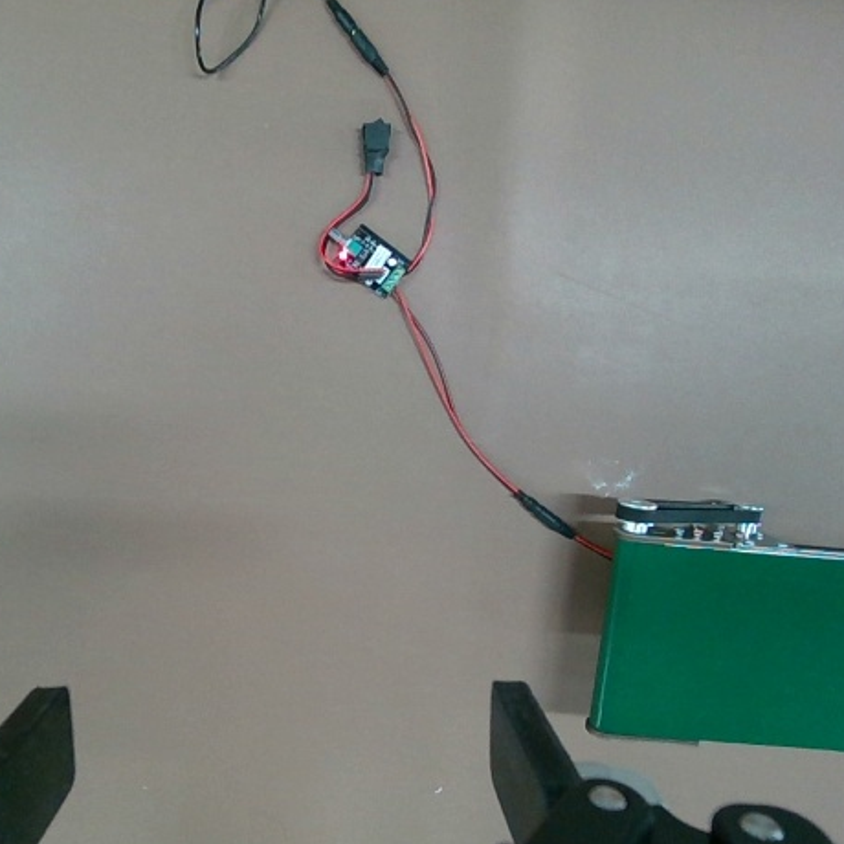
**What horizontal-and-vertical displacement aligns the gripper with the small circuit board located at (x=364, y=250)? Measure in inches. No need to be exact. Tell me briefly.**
Shift it 1 inch right and 7 inches up.

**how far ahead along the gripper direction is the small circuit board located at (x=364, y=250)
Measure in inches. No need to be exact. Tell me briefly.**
About 15 inches, forward only.

